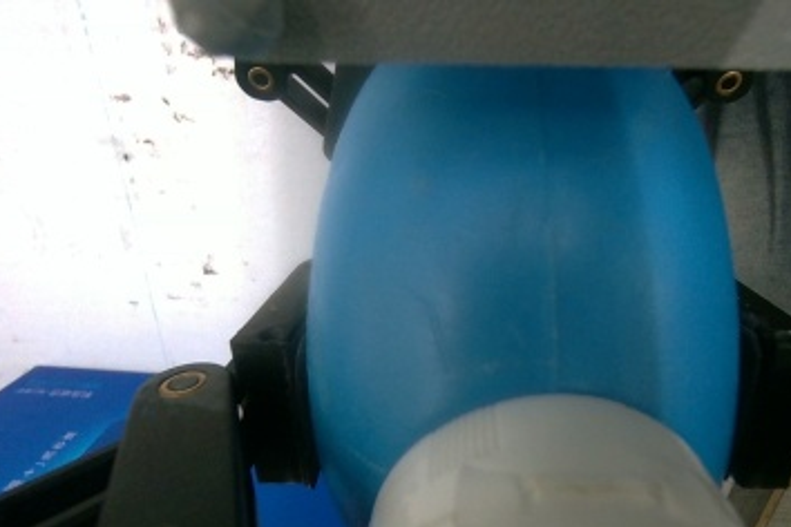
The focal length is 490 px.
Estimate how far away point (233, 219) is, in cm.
28.2
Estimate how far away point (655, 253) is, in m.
0.06
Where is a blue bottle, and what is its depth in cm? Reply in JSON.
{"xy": [523, 273], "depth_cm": 6.0}
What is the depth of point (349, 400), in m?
0.07
